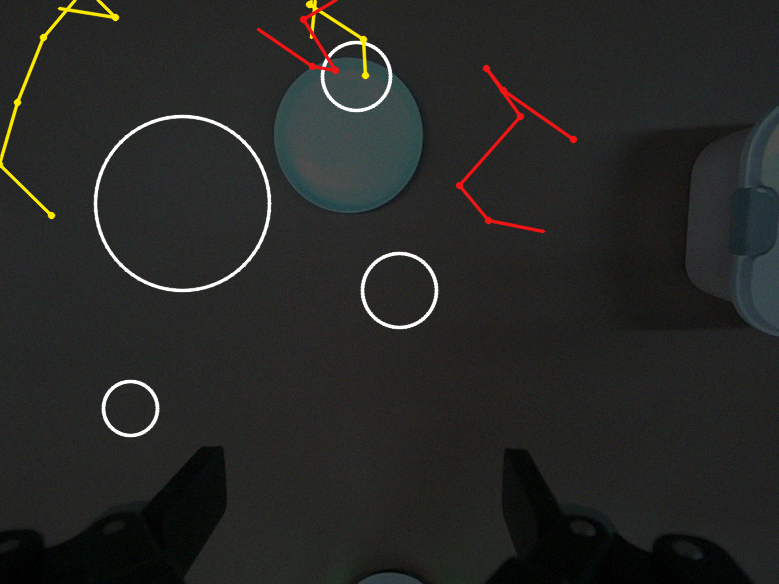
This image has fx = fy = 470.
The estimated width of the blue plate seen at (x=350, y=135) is 185 mm.
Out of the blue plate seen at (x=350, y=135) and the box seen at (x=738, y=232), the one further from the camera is the blue plate.
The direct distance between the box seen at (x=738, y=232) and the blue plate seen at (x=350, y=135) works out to 439 mm.
